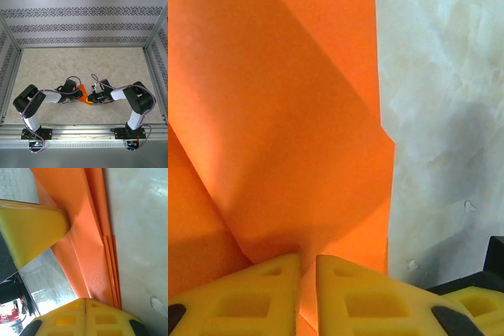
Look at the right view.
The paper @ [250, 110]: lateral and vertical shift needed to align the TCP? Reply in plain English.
To line the gripper up with the paper @ [250, 110], it should move 12 mm left and 47 mm up.
